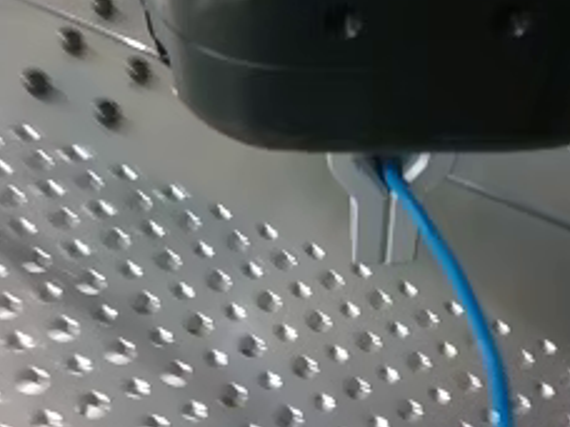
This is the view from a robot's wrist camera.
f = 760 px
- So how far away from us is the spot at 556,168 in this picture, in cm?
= 36.8
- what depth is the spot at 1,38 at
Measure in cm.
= 33.0
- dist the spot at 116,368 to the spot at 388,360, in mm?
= 97
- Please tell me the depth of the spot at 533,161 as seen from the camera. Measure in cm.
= 36.7
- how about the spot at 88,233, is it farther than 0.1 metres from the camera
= yes
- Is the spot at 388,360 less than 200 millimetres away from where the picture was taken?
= no
